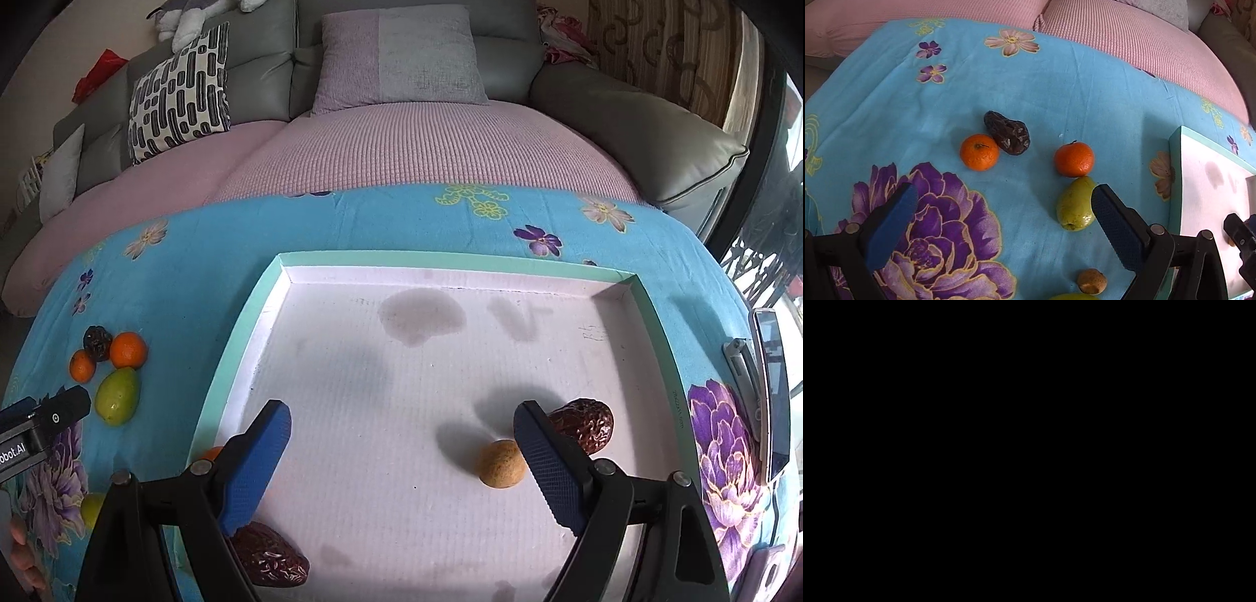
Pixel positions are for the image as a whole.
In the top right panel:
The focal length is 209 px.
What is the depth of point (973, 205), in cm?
17.7
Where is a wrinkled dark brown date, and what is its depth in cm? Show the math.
Pixel: (1006, 132)
Opposite edges: (985, 126), (1030, 143)
Apparent size = √((1030 − 985)² + (143 − 126)²) = 48 px
Physical size ≈ 4.9 cm
Distance from the camera = focal length × physical size ÷ apparent size = 209 × 4.9 ÷ 48 = 21.3 cm
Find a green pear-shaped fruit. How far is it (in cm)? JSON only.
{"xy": [1074, 205], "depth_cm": 15.3}
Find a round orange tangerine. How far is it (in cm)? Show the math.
Pixel: (980, 151)
Opposite edges: (963, 162), (995, 141)
Apparent size = √((995 − 963)² + (162 − 141)²) = 38 px
Physical size ≈ 3.6 cm
Distance from the camera = focal length × physical size ÷ apparent size = 209 × 3.6 ÷ 38 = 19.8 cm
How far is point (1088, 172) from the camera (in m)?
0.186
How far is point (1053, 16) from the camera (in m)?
0.457
